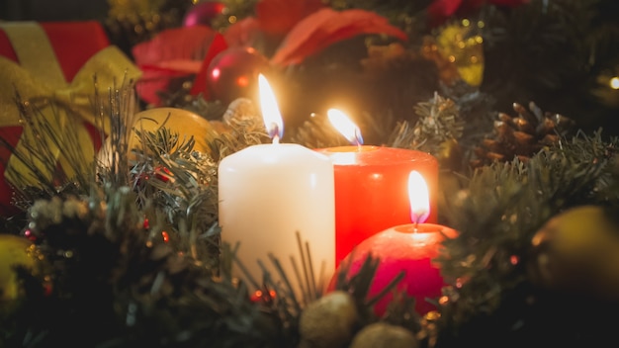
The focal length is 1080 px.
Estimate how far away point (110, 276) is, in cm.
48.6
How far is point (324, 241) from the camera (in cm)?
54.7
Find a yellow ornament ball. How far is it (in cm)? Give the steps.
Location: (170, 123)
Edge pixels: (107, 139), (213, 125)
Apparent size = √((213 − 107)² + (139 − 125)²) = 107 px
Actual size ≈ 6.3 cm
Distance from the camera = focal length × actual size ÷ apparent size = 1080 × 6.3 ÷ 107 = 63.6 cm
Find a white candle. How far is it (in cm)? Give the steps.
Location: (279, 203)
Edge pixels: (261, 76), (297, 294)
Apparent size = √((297 − 261)² + (294 − 76)²) = 221 px
Actual size ≈ 10.9 cm
Distance from the camera = focal length × actual size ÷ apparent size = 1080 × 10.9 ÷ 221 = 53.3 cm
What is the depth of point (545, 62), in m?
0.786
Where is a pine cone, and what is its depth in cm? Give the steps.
Location: (521, 134)
Edge pixels: (471, 161), (571, 119)
Apparent size = √((571 − 471)² + (161 − 119)²) = 108 px
Actual size ≈ 6.8 cm
Distance from the camera = focal length × actual size ÷ apparent size = 1080 × 6.8 ÷ 108 = 68.0 cm
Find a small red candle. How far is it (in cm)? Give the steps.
Location: (373, 188)
Edge pixels: (337, 263), (391, 148)
Apparent size = √((391 − 337)² + (263 − 148)²) = 127 px
Actual size ≈ 6.7 cm
Distance from the camera = focal length × actual size ÷ apparent size = 1080 × 6.7 ÷ 127 = 57.0 cm
